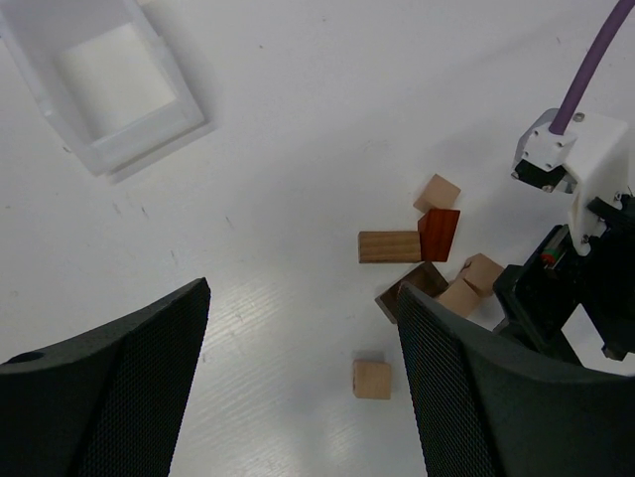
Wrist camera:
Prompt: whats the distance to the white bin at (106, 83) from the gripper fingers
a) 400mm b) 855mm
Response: a

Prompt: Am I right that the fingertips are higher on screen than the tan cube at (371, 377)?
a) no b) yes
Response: b

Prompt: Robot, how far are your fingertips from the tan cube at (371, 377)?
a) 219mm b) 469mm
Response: a

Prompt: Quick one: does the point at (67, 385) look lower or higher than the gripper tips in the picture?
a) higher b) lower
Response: b

